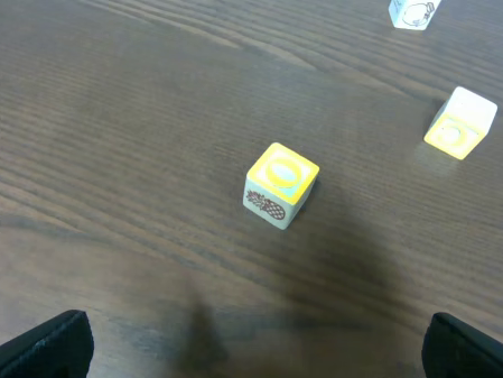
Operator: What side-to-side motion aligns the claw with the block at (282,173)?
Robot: Should be 1.5 centimeters right.
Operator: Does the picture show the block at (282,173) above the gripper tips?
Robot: Yes.
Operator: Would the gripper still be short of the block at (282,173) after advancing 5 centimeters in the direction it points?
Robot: Yes.
